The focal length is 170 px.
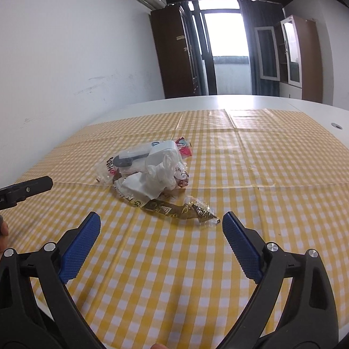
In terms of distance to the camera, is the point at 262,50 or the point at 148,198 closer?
the point at 148,198

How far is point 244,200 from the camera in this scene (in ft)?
0.797

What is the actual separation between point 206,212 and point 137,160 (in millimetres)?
184

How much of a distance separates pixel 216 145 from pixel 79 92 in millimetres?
891

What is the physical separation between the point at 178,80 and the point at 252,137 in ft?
6.860

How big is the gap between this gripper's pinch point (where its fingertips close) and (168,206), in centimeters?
12.5

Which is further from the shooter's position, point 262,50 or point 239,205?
point 262,50

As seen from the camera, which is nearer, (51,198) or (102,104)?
(51,198)

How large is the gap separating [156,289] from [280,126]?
56.3 centimetres

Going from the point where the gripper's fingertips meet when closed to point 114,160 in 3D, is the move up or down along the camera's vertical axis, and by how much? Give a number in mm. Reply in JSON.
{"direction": "up", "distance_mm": 63}

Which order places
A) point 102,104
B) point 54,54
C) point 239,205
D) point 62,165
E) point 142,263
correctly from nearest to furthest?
point 142,263 < point 239,205 < point 62,165 < point 54,54 < point 102,104

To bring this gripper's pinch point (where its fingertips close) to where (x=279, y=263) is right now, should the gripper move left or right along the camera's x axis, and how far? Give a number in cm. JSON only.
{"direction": "right", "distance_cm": 6.2}

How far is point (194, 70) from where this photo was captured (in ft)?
7.146

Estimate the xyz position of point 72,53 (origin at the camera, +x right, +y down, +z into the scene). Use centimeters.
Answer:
(-60.6, -74.3, 65.3)

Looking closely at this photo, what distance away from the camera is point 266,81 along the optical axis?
7.694 ft

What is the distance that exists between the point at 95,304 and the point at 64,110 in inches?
36.29

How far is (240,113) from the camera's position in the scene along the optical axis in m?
0.599

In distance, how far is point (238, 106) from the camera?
680mm

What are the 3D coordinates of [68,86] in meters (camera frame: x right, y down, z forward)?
(-0.597, -0.506, 0.701)

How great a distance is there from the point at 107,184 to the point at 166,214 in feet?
0.533

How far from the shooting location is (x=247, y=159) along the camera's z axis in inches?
13.10

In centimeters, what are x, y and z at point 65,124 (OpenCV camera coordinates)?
(-59.3, -27.5, 73.2)

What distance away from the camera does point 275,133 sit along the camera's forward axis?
0.420 metres

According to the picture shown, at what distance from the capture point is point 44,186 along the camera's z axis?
0.151 metres

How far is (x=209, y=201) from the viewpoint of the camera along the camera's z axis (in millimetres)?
253

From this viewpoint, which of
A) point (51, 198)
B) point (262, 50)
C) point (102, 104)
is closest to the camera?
point (51, 198)

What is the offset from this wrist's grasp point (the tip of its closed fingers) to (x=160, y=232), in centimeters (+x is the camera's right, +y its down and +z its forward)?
(-1.0, 4.5, 8.9)
